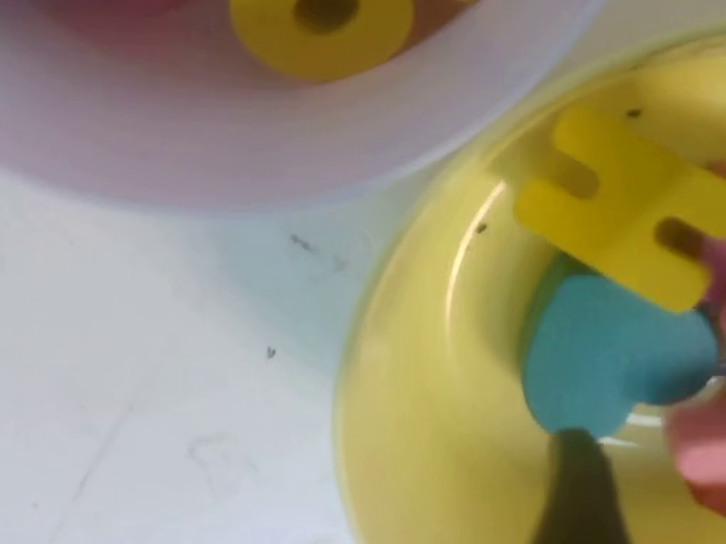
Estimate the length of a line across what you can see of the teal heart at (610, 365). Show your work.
True span ≈ 3.3 cm
Endpoints: (532, 337), (689, 395)
Span in the image = sqrt((689 - 532)^2 + (395 - 337)^2) = 167 px
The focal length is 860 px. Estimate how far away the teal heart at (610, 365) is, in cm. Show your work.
Depth = focal length * true span / span in the image = 860 * 3.3 / 167 = 17.0 cm
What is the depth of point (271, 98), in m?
0.134
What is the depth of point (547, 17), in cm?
11.7
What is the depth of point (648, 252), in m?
0.146
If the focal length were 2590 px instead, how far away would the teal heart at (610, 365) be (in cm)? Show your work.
Depth = focal length * true span / span in the image = 2590 * 3.3 / 167 = 51.2 cm
